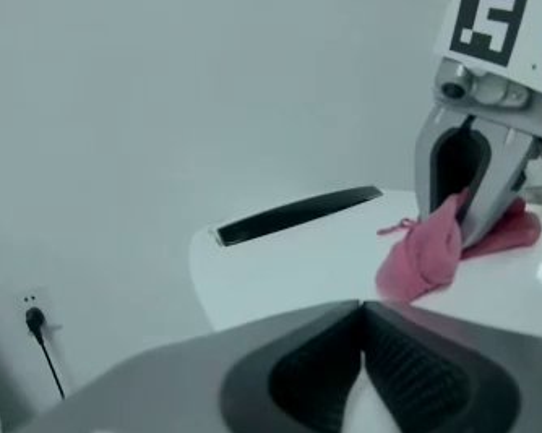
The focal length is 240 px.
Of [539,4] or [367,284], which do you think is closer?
[539,4]

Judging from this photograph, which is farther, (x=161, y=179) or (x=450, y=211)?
(x=161, y=179)

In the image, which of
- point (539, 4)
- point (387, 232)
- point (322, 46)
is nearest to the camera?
point (539, 4)

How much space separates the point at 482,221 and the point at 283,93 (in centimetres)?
62.4

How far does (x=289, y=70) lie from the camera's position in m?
0.634

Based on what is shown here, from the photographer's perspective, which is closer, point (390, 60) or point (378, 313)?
point (378, 313)

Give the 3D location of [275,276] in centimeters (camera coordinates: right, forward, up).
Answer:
(0.3, 22.5, -5.4)

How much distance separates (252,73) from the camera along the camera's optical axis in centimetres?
59.4

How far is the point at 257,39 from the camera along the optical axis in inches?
23.31

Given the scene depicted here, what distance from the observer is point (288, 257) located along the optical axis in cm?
25.8

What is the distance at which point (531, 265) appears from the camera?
112mm

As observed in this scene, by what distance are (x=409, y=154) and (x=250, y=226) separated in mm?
819

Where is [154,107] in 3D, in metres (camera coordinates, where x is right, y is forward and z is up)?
(-0.266, 0.517, 0.225)

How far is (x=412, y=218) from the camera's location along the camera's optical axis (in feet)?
0.902

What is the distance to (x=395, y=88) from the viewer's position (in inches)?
32.28

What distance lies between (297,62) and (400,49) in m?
0.616

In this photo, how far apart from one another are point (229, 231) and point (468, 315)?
290mm

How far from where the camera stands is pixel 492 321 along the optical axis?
0.102 m

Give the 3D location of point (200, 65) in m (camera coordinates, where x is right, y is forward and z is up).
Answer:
(-0.190, 0.545, 0.351)

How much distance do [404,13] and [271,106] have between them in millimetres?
1033

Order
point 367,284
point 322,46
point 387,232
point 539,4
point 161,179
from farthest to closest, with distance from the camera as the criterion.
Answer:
point 322,46, point 161,179, point 387,232, point 367,284, point 539,4

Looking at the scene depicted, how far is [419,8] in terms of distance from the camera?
3.066ft

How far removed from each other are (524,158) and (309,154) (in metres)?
0.592
